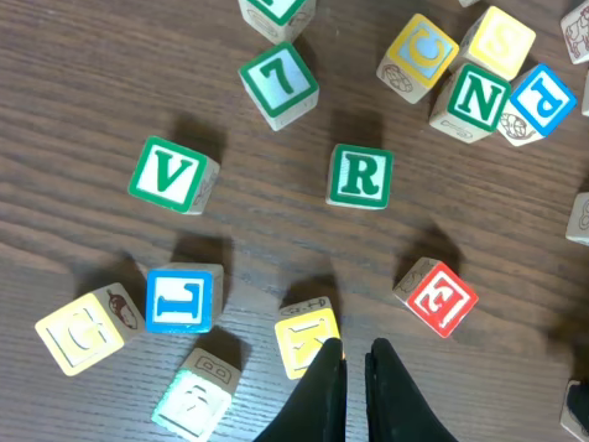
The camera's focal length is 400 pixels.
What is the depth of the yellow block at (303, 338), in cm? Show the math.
True size ≈ 3.1 cm
Edge pixels: (279, 345), (338, 329)
Size in the image = √((338 − 279)² + (345 − 329)²) = 61 px
Depth = focal length × true size / size in the image = 400 × 3.1 / 61 = 20.3 cm
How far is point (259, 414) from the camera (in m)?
0.228
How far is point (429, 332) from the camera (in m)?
0.240
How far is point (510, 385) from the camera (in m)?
0.247
